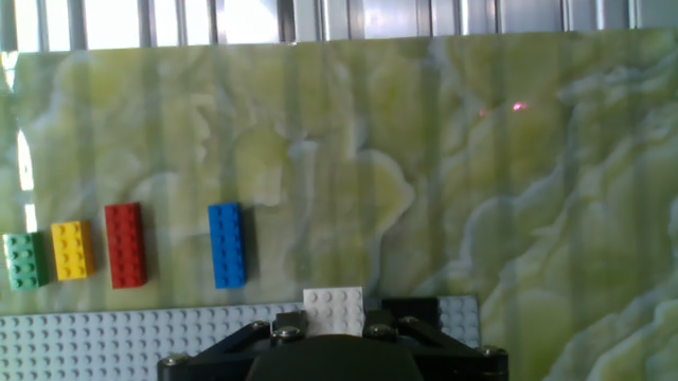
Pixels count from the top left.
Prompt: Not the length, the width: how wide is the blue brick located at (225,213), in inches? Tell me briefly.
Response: The blue brick located at (225,213) is roughly 0.6 in across.

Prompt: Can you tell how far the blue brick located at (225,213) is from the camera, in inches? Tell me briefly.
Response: The z-distance from the camera to the blue brick located at (225,213) is 10.5 in.

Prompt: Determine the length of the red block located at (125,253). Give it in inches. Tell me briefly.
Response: The length of the red block located at (125,253) is about 1.8 in.

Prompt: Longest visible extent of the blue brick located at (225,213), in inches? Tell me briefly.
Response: The span of the blue brick located at (225,213) along its longest direction is 1.8 in.

